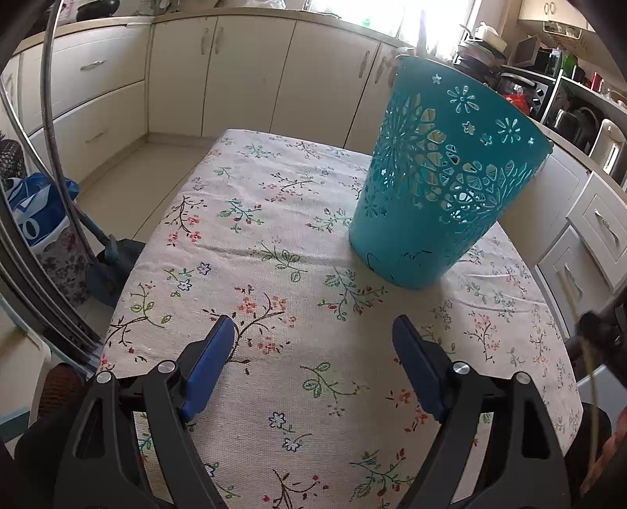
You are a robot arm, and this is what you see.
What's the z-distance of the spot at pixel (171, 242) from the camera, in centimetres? about 15.7 cm
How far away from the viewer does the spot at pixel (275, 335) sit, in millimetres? about 134 mm
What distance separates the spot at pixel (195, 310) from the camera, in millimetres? about 129 mm
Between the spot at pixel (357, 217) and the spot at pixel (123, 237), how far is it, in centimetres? about 82.0 cm
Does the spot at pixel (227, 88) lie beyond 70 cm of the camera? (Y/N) Y
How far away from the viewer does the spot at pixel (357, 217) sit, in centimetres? about 20.0 cm
